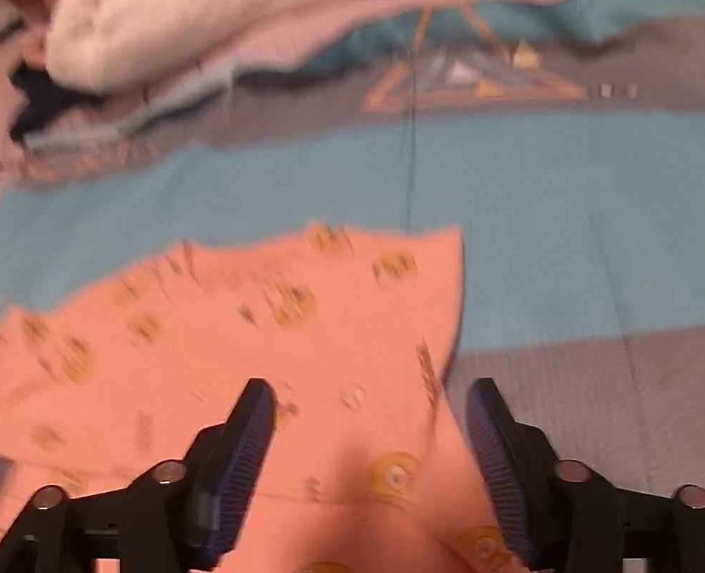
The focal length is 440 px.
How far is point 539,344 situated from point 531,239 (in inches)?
3.22

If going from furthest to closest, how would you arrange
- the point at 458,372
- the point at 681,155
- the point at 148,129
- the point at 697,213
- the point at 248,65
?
the point at 148,129 → the point at 248,65 → the point at 681,155 → the point at 697,213 → the point at 458,372

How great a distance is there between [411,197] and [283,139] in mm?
181

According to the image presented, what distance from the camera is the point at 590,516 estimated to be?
0.061 m

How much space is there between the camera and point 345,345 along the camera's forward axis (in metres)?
0.233

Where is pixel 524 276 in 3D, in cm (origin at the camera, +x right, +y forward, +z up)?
(10.4, 25.3, 0.6)

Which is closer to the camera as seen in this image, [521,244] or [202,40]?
[521,244]

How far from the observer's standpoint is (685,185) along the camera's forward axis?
0.264 metres

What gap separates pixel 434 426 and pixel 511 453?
12.1 centimetres

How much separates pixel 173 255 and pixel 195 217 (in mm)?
53

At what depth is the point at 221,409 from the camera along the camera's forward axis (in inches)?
9.33

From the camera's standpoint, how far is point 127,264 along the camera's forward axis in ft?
1.164

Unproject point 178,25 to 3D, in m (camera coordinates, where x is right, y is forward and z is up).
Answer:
(-0.240, 0.482, 0.348)

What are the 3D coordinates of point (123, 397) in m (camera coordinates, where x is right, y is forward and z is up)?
(-0.152, 0.256, -0.074)

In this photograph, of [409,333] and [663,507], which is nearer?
[663,507]

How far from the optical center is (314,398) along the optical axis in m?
0.222

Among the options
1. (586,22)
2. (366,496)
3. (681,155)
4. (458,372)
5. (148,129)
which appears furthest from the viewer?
(148,129)

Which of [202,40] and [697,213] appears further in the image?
[202,40]

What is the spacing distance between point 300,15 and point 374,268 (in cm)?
45.6

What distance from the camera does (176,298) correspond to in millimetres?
304

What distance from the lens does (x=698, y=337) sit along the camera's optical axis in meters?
0.190

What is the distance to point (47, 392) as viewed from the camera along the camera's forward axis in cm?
27.4

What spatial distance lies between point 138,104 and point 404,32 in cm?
42.3
